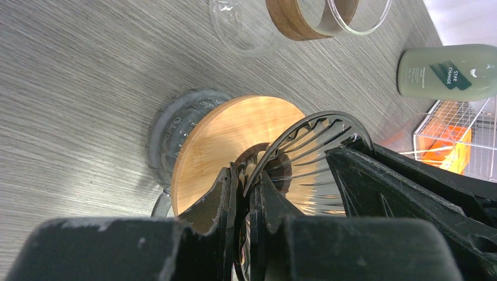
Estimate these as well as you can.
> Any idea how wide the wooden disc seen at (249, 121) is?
3.4 centimetres
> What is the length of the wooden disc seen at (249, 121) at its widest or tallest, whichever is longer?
8.7 centimetres
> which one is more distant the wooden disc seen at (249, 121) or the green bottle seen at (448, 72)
the green bottle
